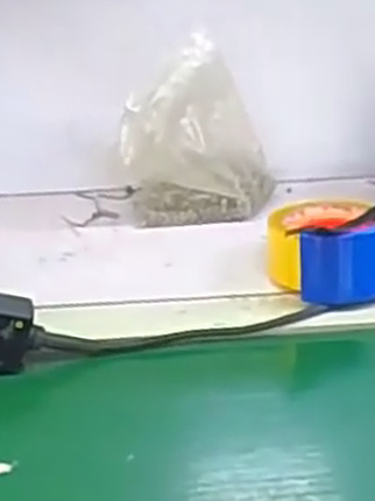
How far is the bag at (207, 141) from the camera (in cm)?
86.7
